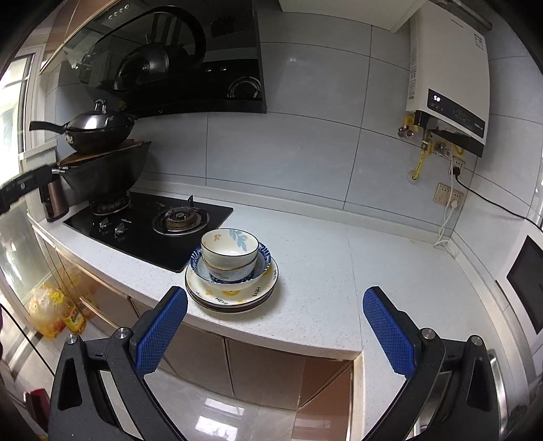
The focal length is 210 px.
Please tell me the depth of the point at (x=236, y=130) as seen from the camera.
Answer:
72.7 centimeters.
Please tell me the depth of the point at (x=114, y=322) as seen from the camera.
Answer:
61.3 centimeters.
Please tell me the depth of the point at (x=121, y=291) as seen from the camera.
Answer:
42.5 centimeters.
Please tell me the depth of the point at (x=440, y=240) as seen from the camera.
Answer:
72.4 centimeters.
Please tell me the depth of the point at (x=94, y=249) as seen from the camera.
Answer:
47.4 centimeters.
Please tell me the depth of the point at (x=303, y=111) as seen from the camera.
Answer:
65.1 centimeters.
